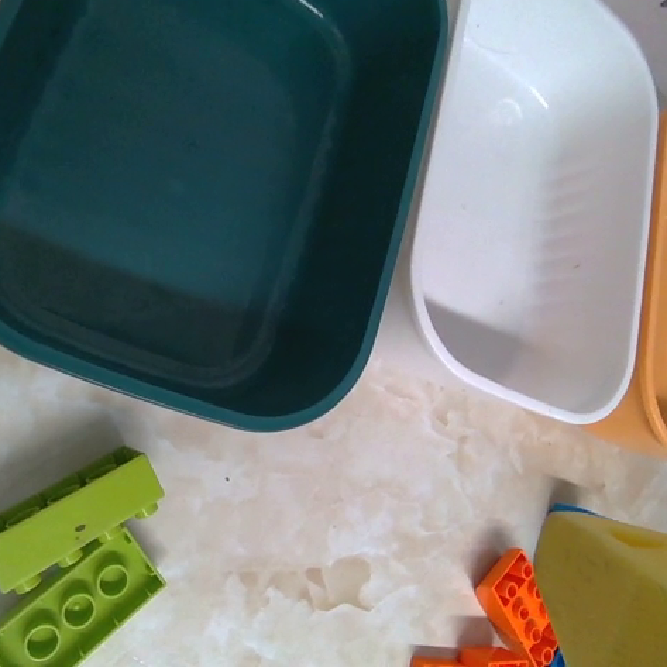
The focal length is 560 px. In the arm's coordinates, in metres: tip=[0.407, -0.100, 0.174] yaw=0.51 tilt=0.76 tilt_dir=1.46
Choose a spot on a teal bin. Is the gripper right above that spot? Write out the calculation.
Teal bin: pixel (171, 179)
Where the gripper would land: (78, 461)
Gap right in the image ≈ 0.035 m
Gap up in the image ≈ 0.127 m
Image right, in the arm's axes = (cos(yaw), sin(yaw)) = (cos(0.51), sin(0.51)) = (0.873, 0.488)
Image up, in the arm's axes = (-sin(yaw), cos(yaw)) = (-0.488, 0.873)
Move = gap right × image right + gap up × image up = 0.035 × (0.873, 0.488) + 0.127 × (-0.488, 0.873) = (-0.031, 0.128) m
Target = tip + move = (0.407, -0.100) + (-0.031, 0.128) = (0.376, 0.028) m
Distance to move = √((-0.031)² + 0.128²) = 0.132 m
Lined up (within 0.02 m)? 0.132 ≥ 0.02, so no
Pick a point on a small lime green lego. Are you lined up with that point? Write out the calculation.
Small lime green lego: pixel (38, 533)
Where the gripper would land: (78, 461)
Gap right in the image ≈ -0.018 m
Gap up in the image ≈ -0.022 m
Image right, in the arm's axes = (cos(yaw), sin(yaw)) = (cos(0.51), sin(0.51)) = (0.873, 0.488)
Image up, in the arm's axes = (-sin(yaw), cos(yaw)) = (-0.488, 0.873)
Move = gap right × image right + gap up × image up = -0.018 × (0.873, 0.488) + (-0.022) × (-0.488, 0.873) = (-0.005, -0.028) m
Target = tip + move = (0.407, -0.100) + (-0.005, -0.028) = (0.402, -0.128) m
Distance to move = √((-0.005)² + (-0.028)²) = 0.028 m
Lined up (within 0.02 m)? 0.028 ≥ 0.02, so no
